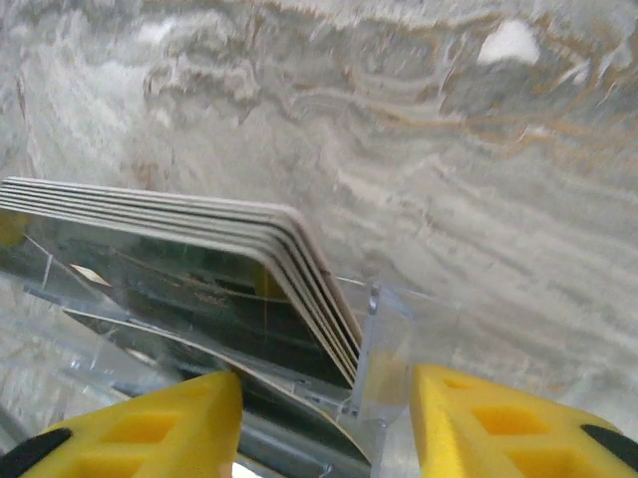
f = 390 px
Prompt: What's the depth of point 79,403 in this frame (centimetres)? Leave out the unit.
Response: 27

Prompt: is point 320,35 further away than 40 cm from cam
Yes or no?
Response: no

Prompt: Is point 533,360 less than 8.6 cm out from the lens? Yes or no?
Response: no

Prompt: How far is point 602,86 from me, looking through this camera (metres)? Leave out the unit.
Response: 0.13

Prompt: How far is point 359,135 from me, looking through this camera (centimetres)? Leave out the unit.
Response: 18

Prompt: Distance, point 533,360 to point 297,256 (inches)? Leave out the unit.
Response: 5

